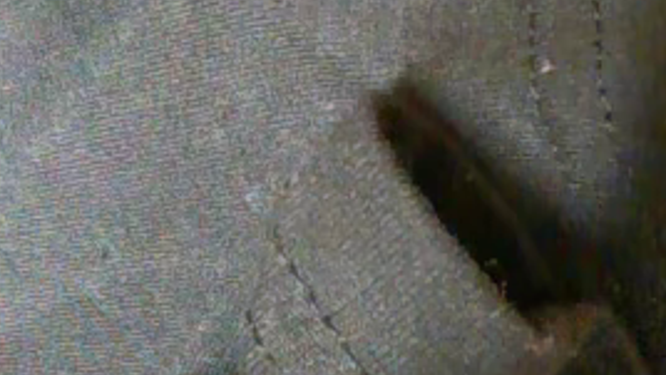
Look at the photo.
I need to know: is point (132, 26) over 20 cm from the camera? (yes/no) No
How far from point (26, 291) is point (321, 182) in centimetres? 4.5 cm
How far is point (316, 73) from me, looking through this camera in centimetres? 8.8 cm
Distance of point (177, 304) from the lens in centimetres? 10.0 cm
Identify the one closer to the camera: point (26, 291) or point (535, 31). Point (535, 31)
Tell me the distance from the camera to point (321, 182). [centimetres] 9.0 cm
Tell me how far it is between point (316, 73) and point (535, 31). [centimetres] 2.4 cm
Distance of point (214, 197) from the lens in centimetres? 9.5 cm
